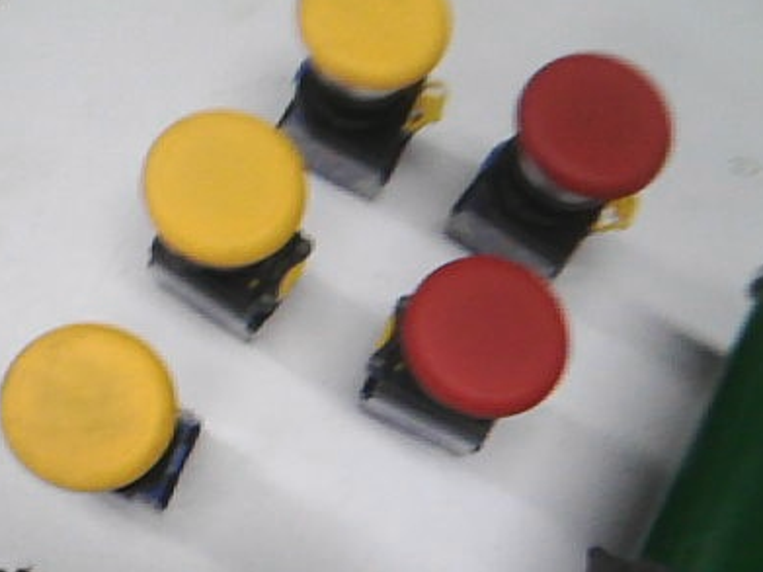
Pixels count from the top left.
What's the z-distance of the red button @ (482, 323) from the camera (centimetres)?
Looks like 21.6 cm.

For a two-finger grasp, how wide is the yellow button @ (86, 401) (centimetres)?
roughly 3.7 cm

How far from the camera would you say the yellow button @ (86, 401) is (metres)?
I'd estimate 0.206 m.

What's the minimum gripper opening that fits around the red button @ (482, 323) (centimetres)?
3.7 cm wide.

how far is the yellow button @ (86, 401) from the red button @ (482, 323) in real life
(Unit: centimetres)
roughly 8.9 cm

